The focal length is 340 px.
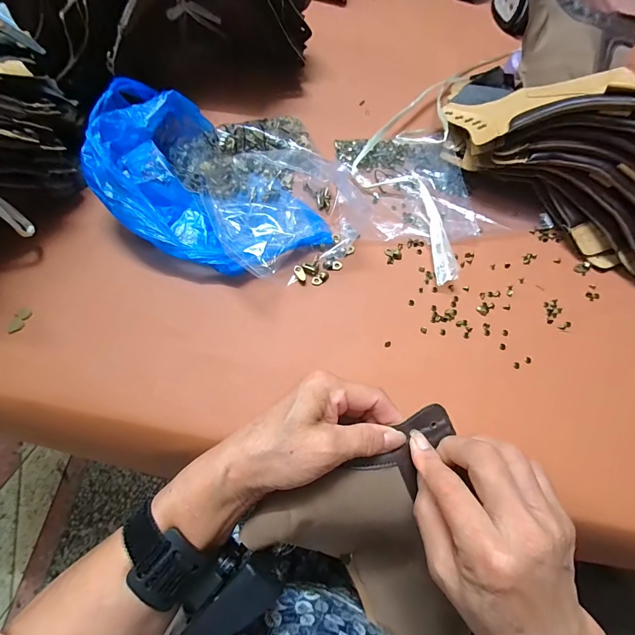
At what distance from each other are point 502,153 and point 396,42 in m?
0.336

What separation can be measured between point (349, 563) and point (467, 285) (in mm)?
276

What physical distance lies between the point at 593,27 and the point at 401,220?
14.71 inches

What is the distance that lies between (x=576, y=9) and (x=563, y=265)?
35.8 centimetres

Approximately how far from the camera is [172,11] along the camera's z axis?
1.230 ft

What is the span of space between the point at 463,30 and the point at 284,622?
78.6 centimetres

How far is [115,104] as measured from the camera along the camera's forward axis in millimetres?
325

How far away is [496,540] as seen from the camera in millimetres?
170

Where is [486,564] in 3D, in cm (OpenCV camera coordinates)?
(8.3, 12.2, 16.6)

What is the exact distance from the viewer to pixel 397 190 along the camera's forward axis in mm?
383

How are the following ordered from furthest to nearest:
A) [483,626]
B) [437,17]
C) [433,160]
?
[437,17] → [433,160] → [483,626]

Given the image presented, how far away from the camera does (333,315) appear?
0.315 m

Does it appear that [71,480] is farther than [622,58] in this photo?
Yes

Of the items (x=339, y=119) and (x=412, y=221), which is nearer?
(x=412, y=221)

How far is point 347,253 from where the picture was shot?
341 mm

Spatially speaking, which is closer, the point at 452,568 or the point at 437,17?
the point at 452,568

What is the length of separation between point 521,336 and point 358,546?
9.33 inches

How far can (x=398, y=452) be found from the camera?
8.96 inches

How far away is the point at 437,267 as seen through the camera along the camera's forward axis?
0.329 meters

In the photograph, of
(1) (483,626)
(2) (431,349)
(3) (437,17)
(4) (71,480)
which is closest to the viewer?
(1) (483,626)

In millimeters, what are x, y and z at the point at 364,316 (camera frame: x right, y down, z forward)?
(44, -1, 314)

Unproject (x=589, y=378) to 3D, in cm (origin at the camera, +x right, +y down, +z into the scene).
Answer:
(24.2, 5.4, 30.0)

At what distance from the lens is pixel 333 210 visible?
0.361 metres
